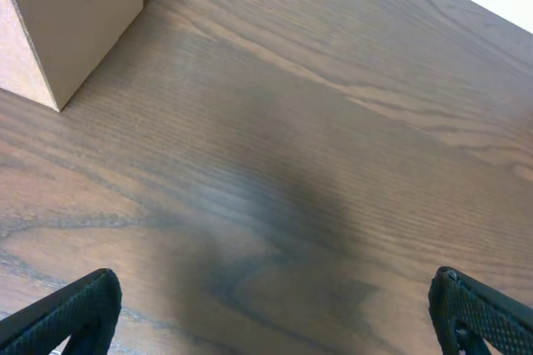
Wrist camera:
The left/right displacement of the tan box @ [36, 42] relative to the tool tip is 0.134 m to the left.
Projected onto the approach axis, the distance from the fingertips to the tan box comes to 0.121 m.
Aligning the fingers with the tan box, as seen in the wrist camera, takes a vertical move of 0.065 m up.
